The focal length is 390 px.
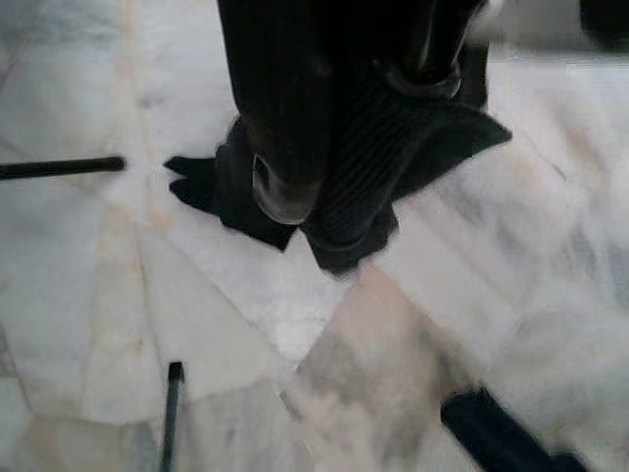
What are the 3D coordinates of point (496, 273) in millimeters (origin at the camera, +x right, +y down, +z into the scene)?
(315, 58, 664)

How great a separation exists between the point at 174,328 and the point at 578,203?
72.1cm

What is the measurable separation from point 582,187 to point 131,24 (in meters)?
0.79

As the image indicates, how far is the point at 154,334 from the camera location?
65.7 cm

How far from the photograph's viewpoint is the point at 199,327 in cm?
65.6

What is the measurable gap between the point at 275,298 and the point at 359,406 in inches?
9.48

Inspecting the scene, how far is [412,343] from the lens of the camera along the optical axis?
670 mm

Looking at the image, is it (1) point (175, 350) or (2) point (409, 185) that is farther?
(1) point (175, 350)

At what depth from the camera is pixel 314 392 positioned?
672 mm

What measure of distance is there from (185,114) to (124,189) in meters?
0.16

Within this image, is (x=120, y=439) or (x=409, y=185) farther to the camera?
(x=120, y=439)

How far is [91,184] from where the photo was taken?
0.63m

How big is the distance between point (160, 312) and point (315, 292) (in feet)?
0.86

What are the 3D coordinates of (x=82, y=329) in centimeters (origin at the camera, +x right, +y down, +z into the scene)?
(-38.8, 15.2, 65.4)

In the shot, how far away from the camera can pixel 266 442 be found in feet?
2.22

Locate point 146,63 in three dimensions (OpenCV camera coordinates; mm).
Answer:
(-259, -277, 611)

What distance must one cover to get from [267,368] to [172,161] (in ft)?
1.23

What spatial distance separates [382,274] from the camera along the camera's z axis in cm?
65.8

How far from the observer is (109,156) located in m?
0.62

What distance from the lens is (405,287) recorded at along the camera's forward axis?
66.1cm

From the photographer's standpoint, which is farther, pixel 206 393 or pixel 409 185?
pixel 206 393
